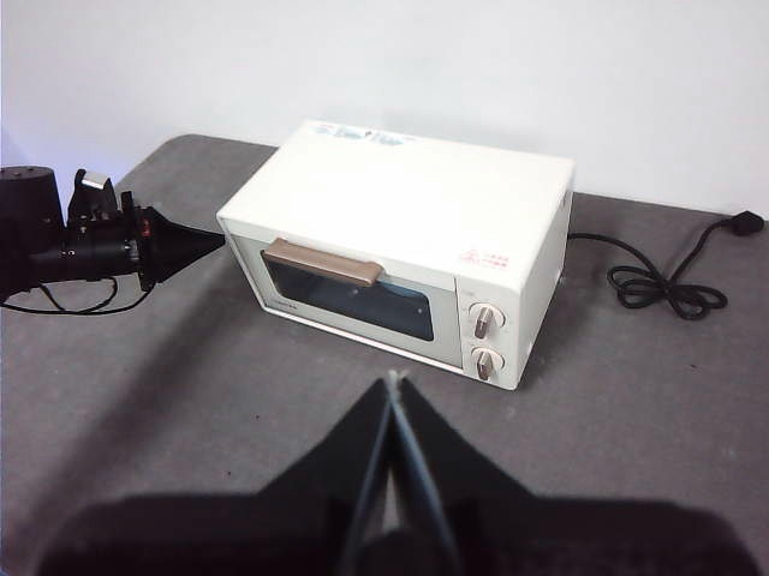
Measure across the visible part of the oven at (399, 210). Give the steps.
True size ≈ 27.0 cm
Edges: (358, 341), (423, 138)
Size in the image = √((423 - 358)² + (341 - 138)²) = 213 px
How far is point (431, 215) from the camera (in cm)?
57.6
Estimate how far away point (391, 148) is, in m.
0.671
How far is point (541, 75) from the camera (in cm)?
75.5
